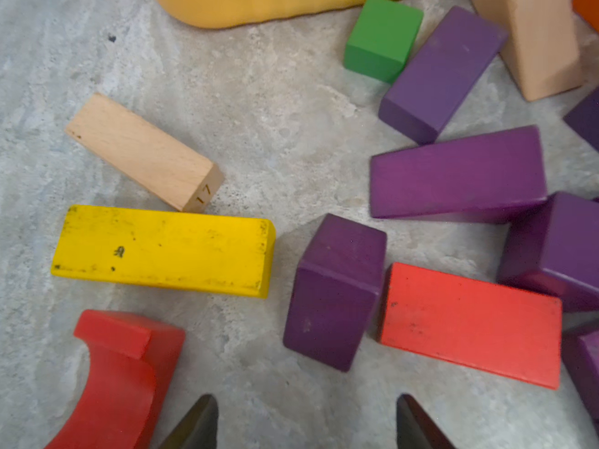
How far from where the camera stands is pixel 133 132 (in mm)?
145

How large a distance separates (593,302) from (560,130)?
3.13 inches

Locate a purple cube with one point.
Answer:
(333, 292)

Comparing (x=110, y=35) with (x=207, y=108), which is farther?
(x=110, y=35)

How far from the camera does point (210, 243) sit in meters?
0.126

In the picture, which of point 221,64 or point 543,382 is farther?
point 221,64

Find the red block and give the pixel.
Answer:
(471, 325)

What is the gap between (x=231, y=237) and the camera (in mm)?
125

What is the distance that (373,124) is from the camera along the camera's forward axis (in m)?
0.150

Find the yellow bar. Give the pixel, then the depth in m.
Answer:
(162,250), 0.127 m

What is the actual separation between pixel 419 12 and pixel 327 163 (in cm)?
8.1

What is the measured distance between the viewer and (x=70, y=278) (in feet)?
0.435

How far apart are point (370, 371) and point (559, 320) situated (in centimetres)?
6.9

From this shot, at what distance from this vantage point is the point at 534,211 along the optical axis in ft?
0.373

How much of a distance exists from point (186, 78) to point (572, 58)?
0.190 meters

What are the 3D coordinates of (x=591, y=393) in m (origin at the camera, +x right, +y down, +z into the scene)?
(0.104, 0.056, 0.105)

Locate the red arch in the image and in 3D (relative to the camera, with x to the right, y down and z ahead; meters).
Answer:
(103,404), at (-0.072, 0.062, 0.114)

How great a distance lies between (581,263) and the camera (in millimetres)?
98

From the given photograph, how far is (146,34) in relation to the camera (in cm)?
18.0

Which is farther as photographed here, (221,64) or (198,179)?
(221,64)

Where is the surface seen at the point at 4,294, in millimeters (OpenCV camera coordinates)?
(-137, 30, 146)
